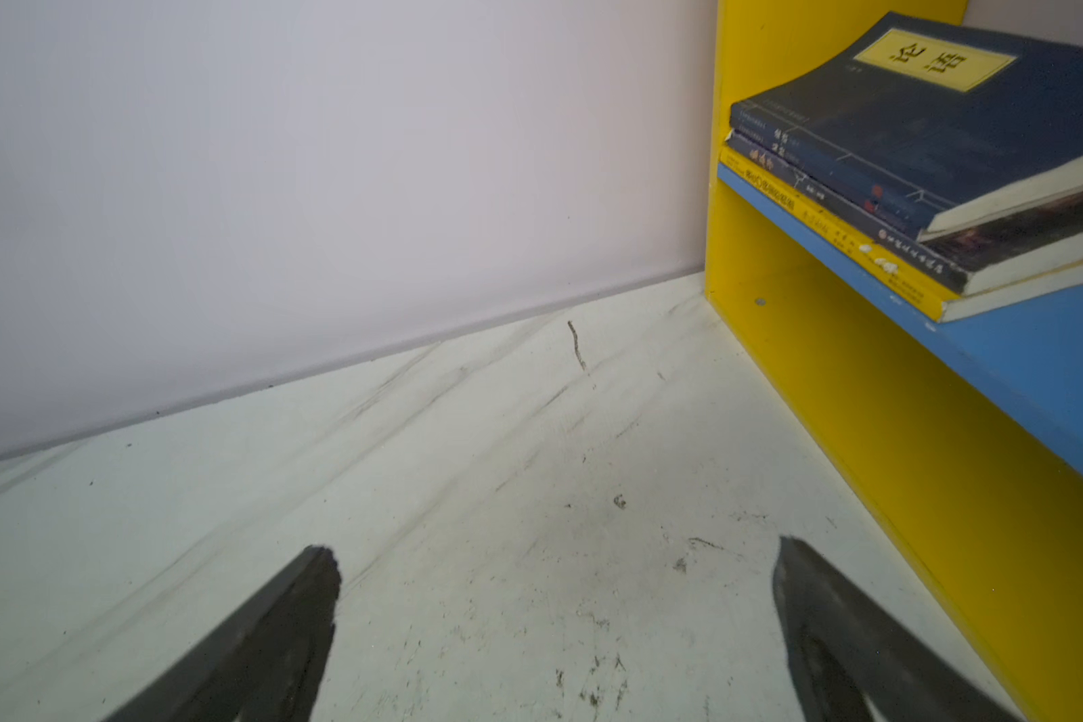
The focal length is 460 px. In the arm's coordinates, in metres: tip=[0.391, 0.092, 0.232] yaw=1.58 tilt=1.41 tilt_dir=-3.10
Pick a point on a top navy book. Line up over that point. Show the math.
Top navy book: pixel (950, 124)
Going straight down, the gripper lands: below the image
Gap right in the image ≈ 0.229 m
Gap up in the image ≈ 0.215 m
Image right, in the arm's axes = (cos(yaw), sin(yaw)) = (cos(1.58), sin(1.58)) = (-0.009, 1.000)
Image up, in the arm's axes = (-sin(yaw), cos(yaw)) = (-1.000, -0.009)
Move = gap right * image right + gap up * image up = 0.229 * (-0.009, 1.000) + 0.215 * (-1.000, -0.009) = (-0.217, 0.227) m
Target = tip + move = (0.391, 0.092) + (-0.217, 0.227) = (0.174, 0.319) m
Distance to move = sqrt((-0.217)^2 + 0.227^2) = 0.314 m
Already lined up (within 0.02 m)? 0.314 >= 0.02, so no
